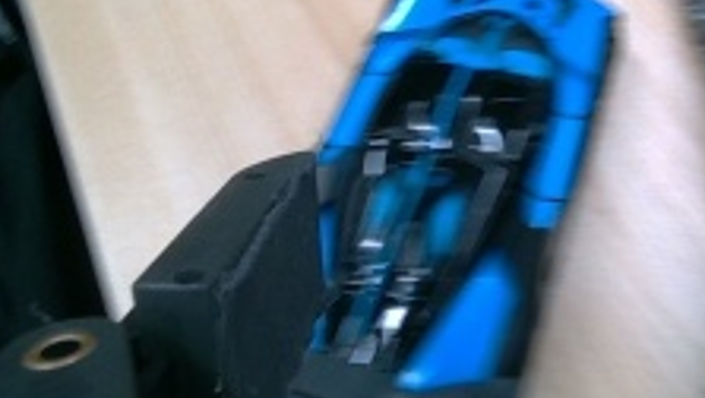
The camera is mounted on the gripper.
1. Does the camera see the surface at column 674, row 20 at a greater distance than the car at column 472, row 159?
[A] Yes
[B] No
A
